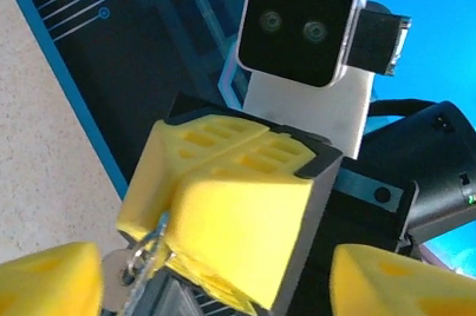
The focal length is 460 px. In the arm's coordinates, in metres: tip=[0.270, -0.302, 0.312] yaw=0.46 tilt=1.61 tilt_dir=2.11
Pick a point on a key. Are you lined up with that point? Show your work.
Key: at (137, 269)
Where the gripper would land, going straight down: left of the picture
Gap right in the picture ~ 0.001 m
Gap up in the picture ~ 0.012 m
Picture right, in the arm's axes = (cos(yaw), sin(yaw)) = (cos(0.46), sin(0.46)) = (0.896, 0.444)
Picture up, in the arm's axes = (-sin(yaw), cos(yaw)) = (-0.444, 0.896)
Move = gap right * picture right + gap up * picture up = 0.001 * (0.896, 0.444) + 0.012 * (-0.444, 0.896) = (-0.004, 0.011) m
New position = tip + move = (0.270, -0.302) + (-0.004, 0.011) = (0.266, -0.291) m
Length of the move = sqrt((-0.004)**2 + 0.011**2) = 0.012 m
Lined up (within 0.02 m)? 0.012 < 0.02, so yes
